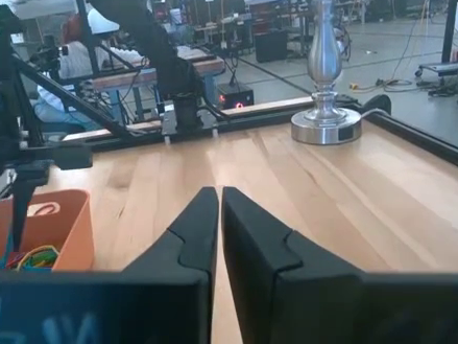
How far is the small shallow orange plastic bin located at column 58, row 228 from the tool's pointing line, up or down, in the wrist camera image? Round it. 17 cm down
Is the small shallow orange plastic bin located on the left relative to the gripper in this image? yes
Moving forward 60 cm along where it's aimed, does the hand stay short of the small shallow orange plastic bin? no
